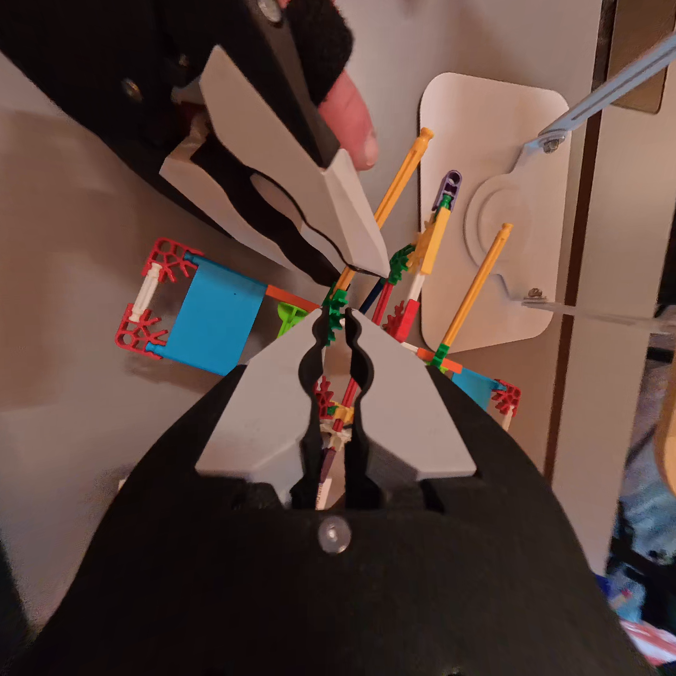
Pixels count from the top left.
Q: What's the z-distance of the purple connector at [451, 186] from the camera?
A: 16.0 cm.
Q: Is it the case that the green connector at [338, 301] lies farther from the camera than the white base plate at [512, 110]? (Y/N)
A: N.
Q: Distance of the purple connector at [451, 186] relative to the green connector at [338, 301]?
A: 9.3 cm.
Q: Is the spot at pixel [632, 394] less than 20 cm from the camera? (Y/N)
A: N.
